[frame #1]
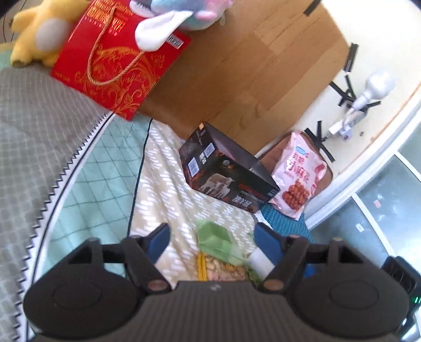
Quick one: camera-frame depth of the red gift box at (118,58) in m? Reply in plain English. Seen from the camera, the red gift box at (118,58) lies at a depth of 0.262m.
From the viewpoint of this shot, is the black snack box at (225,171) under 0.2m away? No
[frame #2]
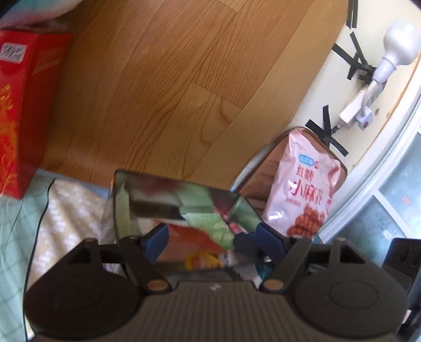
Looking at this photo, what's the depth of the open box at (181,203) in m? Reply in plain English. The camera's distance to the open box at (181,203) comes out to 0.217m.
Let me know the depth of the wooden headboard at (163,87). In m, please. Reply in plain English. Judging by eye, the wooden headboard at (163,87) is 0.236m from the camera.
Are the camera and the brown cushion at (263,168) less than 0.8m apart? Yes
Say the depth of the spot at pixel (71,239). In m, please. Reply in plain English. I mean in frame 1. The spot at pixel (71,239) appears at a camera distance of 0.132m.
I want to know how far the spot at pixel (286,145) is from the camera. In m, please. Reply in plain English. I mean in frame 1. The estimated depth of the spot at pixel (286,145) from the camera is 0.565m.
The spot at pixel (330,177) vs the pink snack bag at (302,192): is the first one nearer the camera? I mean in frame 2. No
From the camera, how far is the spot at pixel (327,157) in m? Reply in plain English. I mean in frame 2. From the lens, the spot at pixel (327,157) is about 0.380m away.
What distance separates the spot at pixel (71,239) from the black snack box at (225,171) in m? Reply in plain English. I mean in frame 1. The spot at pixel (71,239) and the black snack box at (225,171) are 0.259m apart.
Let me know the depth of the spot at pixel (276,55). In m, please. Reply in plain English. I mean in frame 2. The spot at pixel (276,55) sits 0.237m from the camera.
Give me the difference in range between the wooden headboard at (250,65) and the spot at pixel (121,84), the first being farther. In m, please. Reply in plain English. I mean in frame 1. The wooden headboard at (250,65) sits deeper in the scene than the spot at pixel (121,84), by 0.108m.
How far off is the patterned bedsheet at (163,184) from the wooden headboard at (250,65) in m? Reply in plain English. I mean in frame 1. The real-world distance between the wooden headboard at (250,65) and the patterned bedsheet at (163,184) is approximately 0.343m.
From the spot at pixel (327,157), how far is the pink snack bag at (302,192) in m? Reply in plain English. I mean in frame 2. The distance from the spot at pixel (327,157) to the pink snack bag at (302,192) is 0.115m.
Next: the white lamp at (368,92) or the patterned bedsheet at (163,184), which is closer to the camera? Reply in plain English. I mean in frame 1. The nearer to the camera, of the white lamp at (368,92) and the patterned bedsheet at (163,184), is the patterned bedsheet.
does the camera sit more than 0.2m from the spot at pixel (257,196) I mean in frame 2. Yes
